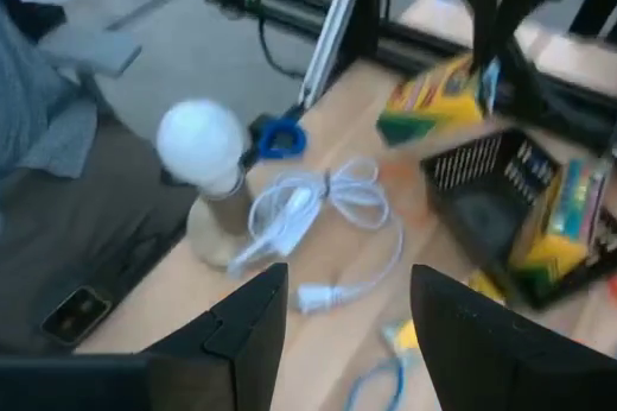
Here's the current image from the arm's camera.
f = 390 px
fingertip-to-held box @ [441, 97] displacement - right by 9.2 cm, up by 3.3 cm, forward by 24.0 cm
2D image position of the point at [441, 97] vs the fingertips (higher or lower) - higher
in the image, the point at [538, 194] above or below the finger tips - above
